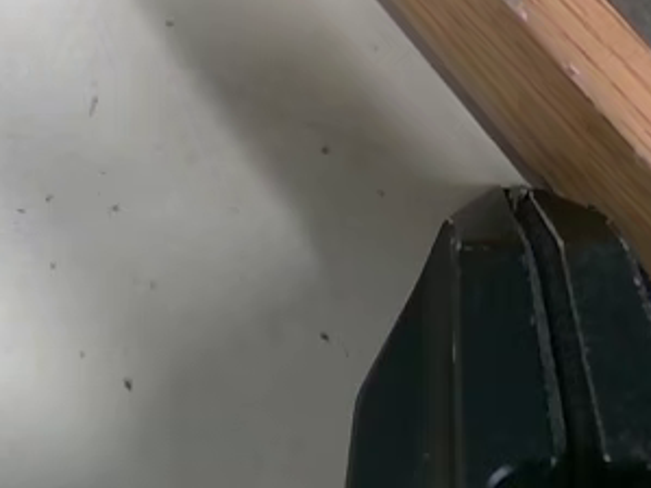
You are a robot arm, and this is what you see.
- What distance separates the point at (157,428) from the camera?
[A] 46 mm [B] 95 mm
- B
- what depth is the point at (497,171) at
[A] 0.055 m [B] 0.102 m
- B
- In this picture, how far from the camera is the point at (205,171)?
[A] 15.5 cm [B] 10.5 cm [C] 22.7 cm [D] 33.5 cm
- B
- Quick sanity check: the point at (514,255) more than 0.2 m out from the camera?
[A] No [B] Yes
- A
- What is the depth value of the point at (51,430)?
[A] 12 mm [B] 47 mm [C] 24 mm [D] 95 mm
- D
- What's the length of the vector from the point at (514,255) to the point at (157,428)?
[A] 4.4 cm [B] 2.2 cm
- A
